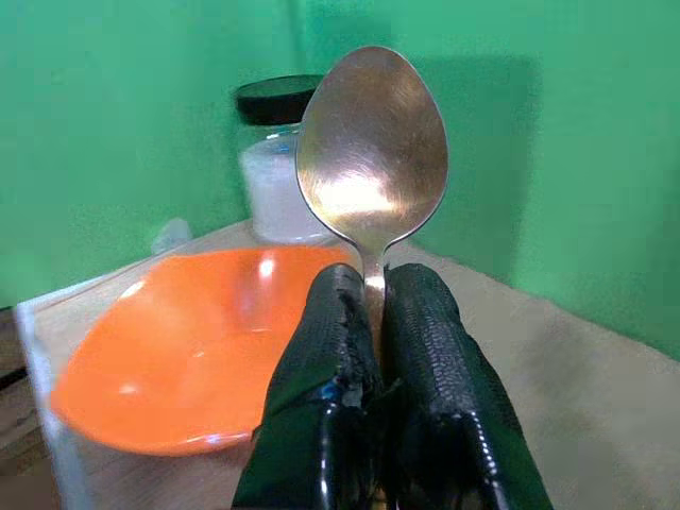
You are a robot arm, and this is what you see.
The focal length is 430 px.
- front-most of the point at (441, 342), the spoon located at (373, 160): The point at (441, 342).
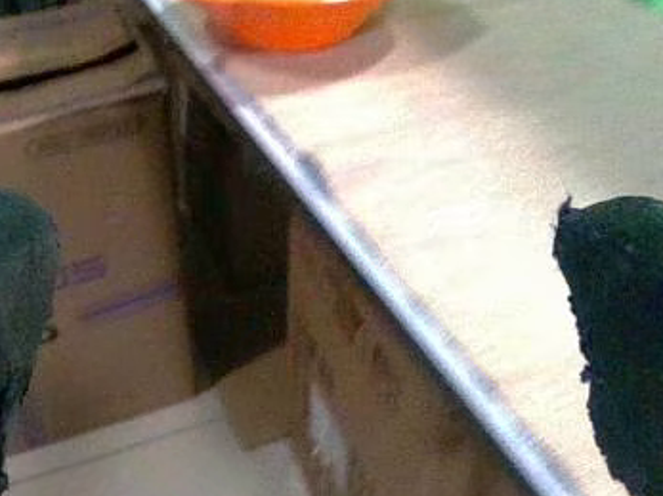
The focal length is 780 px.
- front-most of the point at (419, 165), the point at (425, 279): The point at (425, 279).
